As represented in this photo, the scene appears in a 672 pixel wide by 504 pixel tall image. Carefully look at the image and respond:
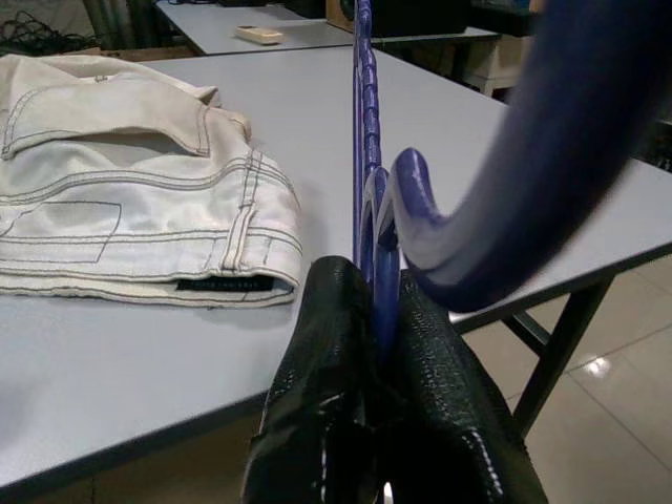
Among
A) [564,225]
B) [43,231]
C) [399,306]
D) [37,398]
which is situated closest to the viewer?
[564,225]

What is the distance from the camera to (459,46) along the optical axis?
1.01 meters

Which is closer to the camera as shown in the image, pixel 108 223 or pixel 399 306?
pixel 399 306

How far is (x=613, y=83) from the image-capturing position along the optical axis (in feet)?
0.14

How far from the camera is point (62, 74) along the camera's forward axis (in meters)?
0.40

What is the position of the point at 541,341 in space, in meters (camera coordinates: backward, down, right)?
(-0.557, 0.120, 0.274)

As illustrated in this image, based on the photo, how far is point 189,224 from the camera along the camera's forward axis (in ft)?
0.91

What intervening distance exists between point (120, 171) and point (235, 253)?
0.399 feet

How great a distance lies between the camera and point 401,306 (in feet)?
0.24

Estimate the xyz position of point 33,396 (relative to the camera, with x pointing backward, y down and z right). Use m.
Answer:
(-0.194, 0.066, -0.137)

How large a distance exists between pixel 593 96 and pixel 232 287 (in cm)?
22.7

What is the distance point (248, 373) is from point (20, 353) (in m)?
0.12

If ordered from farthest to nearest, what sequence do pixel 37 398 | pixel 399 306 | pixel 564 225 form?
pixel 37 398
pixel 399 306
pixel 564 225

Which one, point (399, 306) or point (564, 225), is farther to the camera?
point (399, 306)

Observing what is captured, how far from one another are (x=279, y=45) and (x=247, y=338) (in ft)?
2.50

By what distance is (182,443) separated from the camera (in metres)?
0.19

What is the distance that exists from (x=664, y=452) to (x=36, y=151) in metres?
1.26

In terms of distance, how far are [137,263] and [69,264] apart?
0.04m

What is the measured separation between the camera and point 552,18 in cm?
4.4

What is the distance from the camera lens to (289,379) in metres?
0.06

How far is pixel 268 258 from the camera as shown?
24.5 centimetres

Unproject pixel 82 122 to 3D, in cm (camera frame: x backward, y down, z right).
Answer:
(-32.5, -9.9, -19.3)

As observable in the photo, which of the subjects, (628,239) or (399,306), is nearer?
(399,306)
